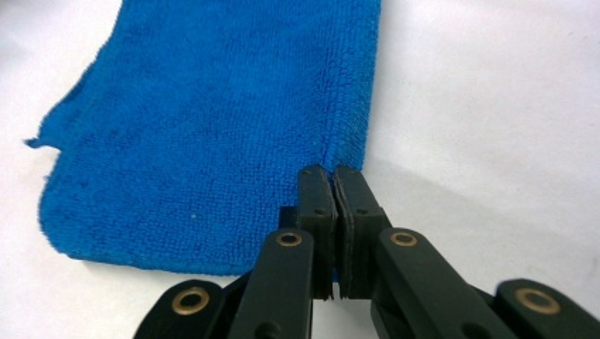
Who's farther from the camera here, the surface at [41, 147] or the cloth at [212, 127]? Answer: The surface at [41, 147].
Need to know how much deeper the surface at [37, 164] is than the surface at [538, 82]. Answer: Around 2.3 inches.
How far away from the viewer does the surface at [586, 146] sit? Answer: Around 4.2 inches.
Please tell me the depth of the surface at [362, 144] as seen from the camera. Answer: Around 4.5 inches.
Give the depth of the surface at [392, 182] relative to the camera. Answer: Around 4.7 inches.
Compute the depth of the surface at [160, 263] in camera coordinates. Answer: Around 4.3 inches.
Could you tell me how far apart the cloth at [212, 127] and the surface at [41, 147] really are? Answer: Around 4.8 inches.
